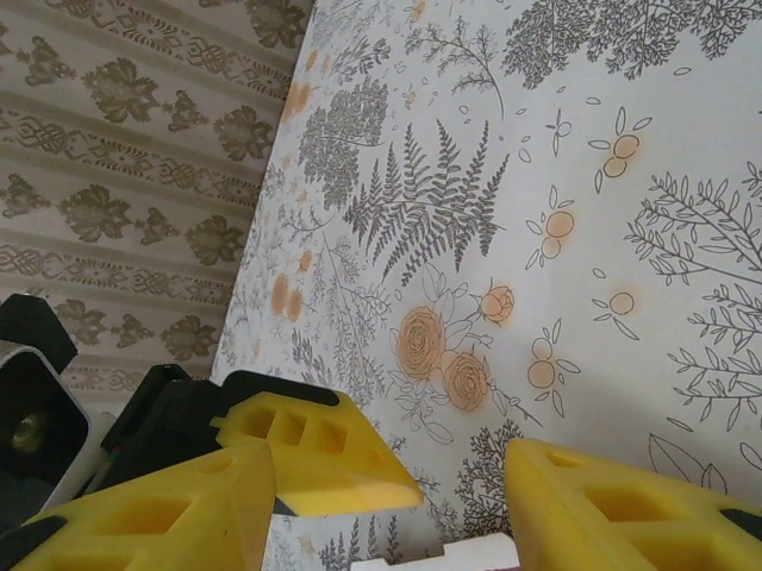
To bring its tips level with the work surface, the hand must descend 101 millimetres.
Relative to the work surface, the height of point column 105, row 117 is 164 millimetres.
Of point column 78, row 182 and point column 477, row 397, point column 78, row 182 is higher.
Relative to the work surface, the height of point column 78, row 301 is 153 millimetres.
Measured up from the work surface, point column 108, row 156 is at 154 millimetres.
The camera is 159 millimetres above the work surface.
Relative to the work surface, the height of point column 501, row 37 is 0 millimetres.
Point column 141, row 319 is 82 millimetres above the work surface.
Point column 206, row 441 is 117 millimetres above the work surface.
